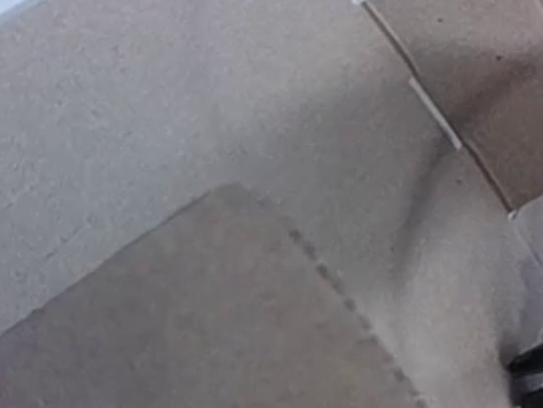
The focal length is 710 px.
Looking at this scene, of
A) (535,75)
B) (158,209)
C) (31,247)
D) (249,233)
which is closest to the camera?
(249,233)

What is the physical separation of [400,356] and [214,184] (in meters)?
0.072

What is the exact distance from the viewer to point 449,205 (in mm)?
231

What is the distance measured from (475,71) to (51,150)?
0.460 ft

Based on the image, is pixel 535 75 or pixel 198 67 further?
pixel 535 75

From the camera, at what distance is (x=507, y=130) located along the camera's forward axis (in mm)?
234

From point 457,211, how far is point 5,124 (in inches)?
5.74

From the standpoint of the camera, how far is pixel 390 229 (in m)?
0.212

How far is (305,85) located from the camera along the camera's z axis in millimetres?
210

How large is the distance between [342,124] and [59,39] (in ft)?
0.286

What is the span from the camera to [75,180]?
0.160m

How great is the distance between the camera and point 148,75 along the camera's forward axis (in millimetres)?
179

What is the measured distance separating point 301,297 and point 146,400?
1.02 inches

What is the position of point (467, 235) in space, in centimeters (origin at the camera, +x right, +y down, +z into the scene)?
(6.5, 1.0, 23.2)

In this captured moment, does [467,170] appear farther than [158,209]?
Yes

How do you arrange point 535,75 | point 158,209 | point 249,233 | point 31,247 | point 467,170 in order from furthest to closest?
1. point 467,170
2. point 535,75
3. point 158,209
4. point 31,247
5. point 249,233

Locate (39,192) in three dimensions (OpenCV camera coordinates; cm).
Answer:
(-5.2, -0.3, 15.4)

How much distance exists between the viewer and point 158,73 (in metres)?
0.182

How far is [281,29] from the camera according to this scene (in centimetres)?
21.1

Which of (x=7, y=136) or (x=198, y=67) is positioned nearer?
(x=7, y=136)

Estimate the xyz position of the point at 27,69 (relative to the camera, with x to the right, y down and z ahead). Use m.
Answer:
(-0.057, -0.033, 0.161)

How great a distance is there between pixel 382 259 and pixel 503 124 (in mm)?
69

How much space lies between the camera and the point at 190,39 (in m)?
0.191
